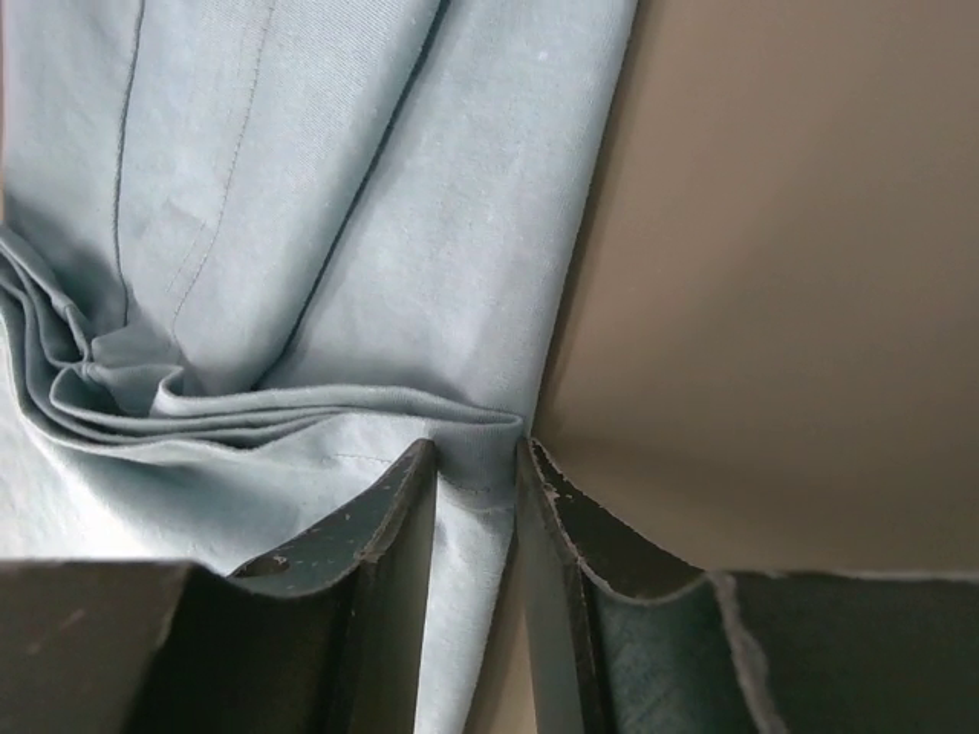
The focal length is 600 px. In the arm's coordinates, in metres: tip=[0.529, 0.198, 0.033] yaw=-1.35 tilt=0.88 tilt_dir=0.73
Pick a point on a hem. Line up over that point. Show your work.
Hem: pixel (479, 459)
Going straight down, the gripper lands at: (474, 453)
Error right in the picture ~ 0.004 m
Error up in the picture ~ -0.001 m
Picture right, in the arm's axes = (cos(yaw), sin(yaw)) = (cos(-1.35), sin(-1.35)) = (0.219, -0.976)
Picture up, in the arm's axes = (-sin(yaw), cos(yaw)) = (0.976, 0.219)
Move = error right * picture right + error up * picture up = 0.004 * (0.219, -0.976) + (-0.001) * (0.976, 0.219) = (0.000, -0.004) m
Goal = tip + move = (0.529, 0.198) + (0.000, -0.004) = (0.529, 0.194) m
Distance to move = sqrt(0.000**2 + (-0.004)**2) = 0.004 m
Lined up already (within 0.02 m)? 0.004 < 0.02, so yes
